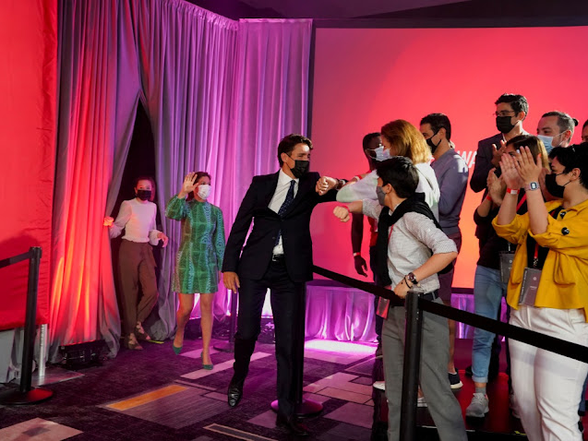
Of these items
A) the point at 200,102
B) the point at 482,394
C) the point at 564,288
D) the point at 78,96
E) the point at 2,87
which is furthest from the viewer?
the point at 200,102

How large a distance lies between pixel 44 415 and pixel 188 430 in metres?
0.91

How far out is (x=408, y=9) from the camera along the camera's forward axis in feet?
22.7

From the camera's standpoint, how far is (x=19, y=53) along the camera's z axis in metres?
4.38

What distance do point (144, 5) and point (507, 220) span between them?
4400 mm

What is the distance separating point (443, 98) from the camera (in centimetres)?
599

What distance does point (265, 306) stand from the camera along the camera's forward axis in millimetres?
6602

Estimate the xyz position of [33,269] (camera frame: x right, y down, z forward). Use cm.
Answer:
(-169, 32, 390)

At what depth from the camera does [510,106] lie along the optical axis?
351cm

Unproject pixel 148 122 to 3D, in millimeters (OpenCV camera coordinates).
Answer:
(-1601, -1080, 6558)

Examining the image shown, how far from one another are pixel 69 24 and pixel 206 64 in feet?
6.09

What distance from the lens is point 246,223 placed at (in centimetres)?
370

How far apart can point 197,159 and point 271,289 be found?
3.16m

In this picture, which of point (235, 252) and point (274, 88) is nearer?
point (235, 252)

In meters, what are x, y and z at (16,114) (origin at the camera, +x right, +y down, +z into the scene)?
(-2.03, -0.77, 4.37)

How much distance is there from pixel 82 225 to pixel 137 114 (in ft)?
5.94

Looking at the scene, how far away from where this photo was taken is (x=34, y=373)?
179 inches

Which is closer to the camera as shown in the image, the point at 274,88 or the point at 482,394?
the point at 482,394

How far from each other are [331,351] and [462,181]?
2.75m

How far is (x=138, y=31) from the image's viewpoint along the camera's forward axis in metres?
5.76

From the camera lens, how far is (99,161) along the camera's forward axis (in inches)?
209

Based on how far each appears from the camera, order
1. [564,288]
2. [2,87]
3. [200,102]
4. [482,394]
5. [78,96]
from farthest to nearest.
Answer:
[200,102], [78,96], [2,87], [482,394], [564,288]
